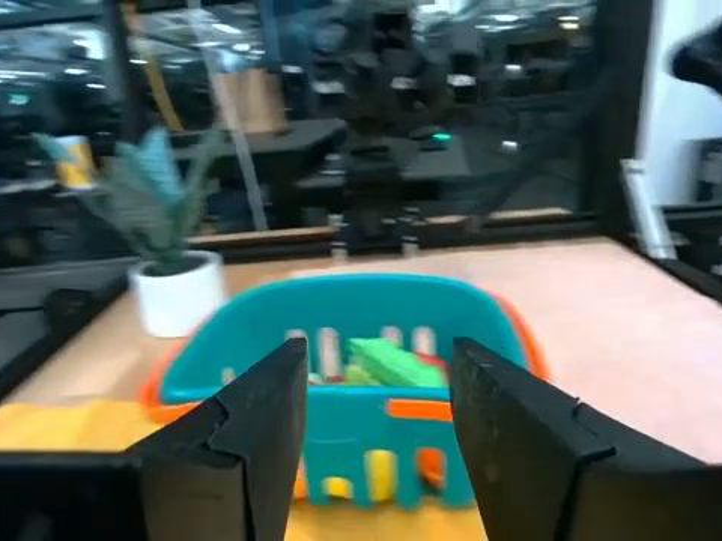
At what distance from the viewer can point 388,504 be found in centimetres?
30.0

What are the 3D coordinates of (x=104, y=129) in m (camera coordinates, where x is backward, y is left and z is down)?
(-3.075, 1.667, -0.914)

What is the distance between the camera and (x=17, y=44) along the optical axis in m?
2.866

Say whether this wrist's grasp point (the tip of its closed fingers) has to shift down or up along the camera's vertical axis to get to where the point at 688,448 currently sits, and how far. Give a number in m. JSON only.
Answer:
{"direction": "down", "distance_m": 0.101}

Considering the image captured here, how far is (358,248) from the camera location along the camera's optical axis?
75.9 centimetres

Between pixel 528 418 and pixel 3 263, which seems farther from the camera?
pixel 3 263

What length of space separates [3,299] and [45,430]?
10.712 feet

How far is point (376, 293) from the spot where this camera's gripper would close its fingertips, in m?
0.286

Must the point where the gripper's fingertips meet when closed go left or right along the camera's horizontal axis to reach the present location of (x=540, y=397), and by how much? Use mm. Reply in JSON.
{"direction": "right", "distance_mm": 24}

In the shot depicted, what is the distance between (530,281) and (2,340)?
2863mm

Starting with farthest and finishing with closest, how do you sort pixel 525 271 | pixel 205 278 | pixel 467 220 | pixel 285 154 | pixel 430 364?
pixel 285 154 > pixel 467 220 > pixel 525 271 > pixel 205 278 > pixel 430 364

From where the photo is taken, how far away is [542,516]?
0.069 meters

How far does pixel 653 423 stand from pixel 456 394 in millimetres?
338

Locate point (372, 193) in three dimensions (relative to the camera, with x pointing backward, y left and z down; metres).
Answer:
(-0.727, -0.016, -0.115)

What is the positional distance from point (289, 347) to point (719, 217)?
83.9 cm

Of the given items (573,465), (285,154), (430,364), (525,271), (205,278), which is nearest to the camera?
(573,465)

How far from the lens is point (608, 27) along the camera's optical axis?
26.01 inches

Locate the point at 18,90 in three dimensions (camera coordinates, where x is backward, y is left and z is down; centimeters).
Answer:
(-292.7, 214.3, -112.6)

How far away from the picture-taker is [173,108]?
268.1 cm

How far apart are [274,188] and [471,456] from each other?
41.58 inches

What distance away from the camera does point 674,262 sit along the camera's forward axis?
63.6 centimetres

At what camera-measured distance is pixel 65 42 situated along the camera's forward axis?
2.915 meters

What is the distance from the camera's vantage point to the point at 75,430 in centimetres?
39.5

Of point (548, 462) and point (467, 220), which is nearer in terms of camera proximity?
point (548, 462)

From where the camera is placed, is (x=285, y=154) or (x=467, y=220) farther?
(x=285, y=154)

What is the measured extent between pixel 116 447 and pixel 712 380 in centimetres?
48.1

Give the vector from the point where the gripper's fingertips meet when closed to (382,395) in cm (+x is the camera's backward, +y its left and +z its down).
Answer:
(-13.6, -0.6, 4.3)
